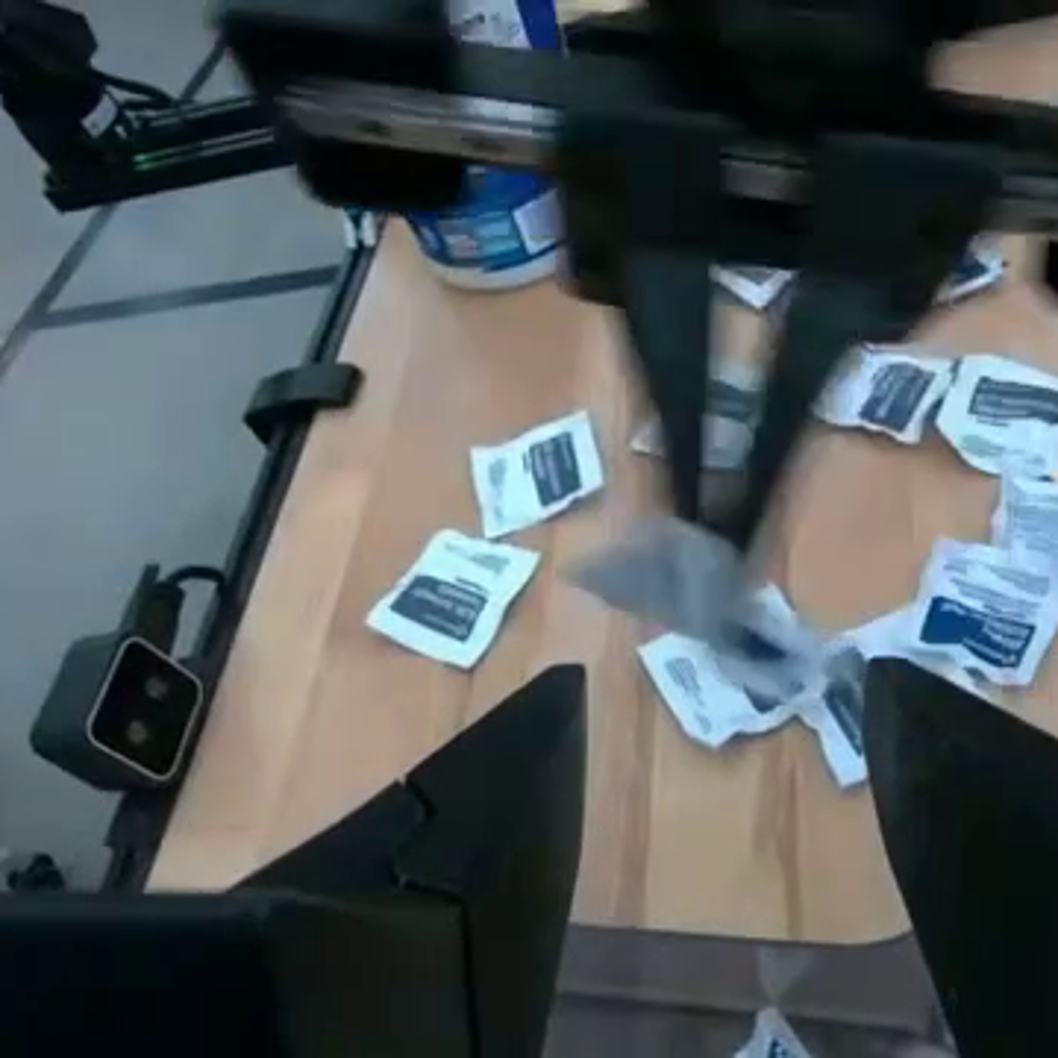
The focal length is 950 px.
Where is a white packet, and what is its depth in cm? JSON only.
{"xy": [439, 612], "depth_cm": 37.4}
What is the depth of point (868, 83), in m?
0.156
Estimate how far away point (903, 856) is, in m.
0.093
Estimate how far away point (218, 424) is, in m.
1.778
